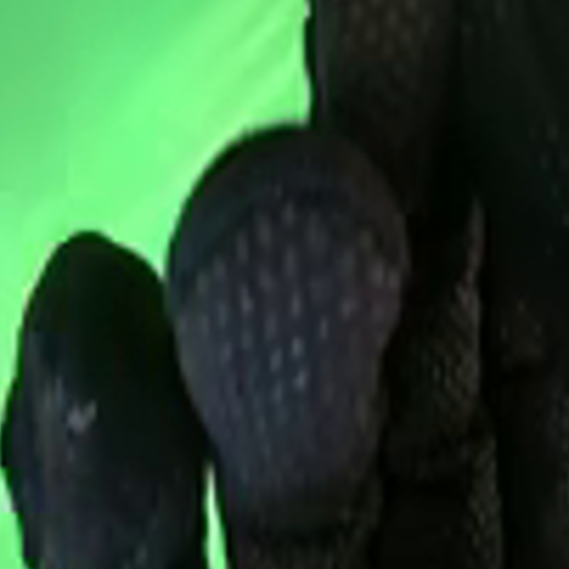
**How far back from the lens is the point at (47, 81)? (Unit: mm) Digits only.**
819

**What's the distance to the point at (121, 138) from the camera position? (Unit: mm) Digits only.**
842

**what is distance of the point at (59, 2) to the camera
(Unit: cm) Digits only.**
80.1

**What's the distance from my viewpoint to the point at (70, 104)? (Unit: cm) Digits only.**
82.7

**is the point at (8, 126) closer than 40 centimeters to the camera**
no

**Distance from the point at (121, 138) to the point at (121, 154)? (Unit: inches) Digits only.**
0.5

